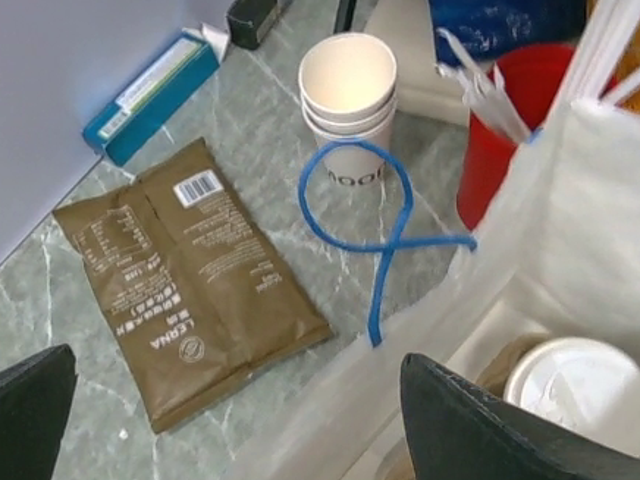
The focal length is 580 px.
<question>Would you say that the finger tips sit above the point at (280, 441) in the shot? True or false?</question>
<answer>true</answer>
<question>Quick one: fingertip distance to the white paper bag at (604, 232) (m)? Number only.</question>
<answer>0.312</answer>
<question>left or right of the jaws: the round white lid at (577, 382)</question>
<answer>right</answer>
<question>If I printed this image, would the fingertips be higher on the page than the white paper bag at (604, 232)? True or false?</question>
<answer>false</answer>
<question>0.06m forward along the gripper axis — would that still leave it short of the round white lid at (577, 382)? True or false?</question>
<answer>true</answer>
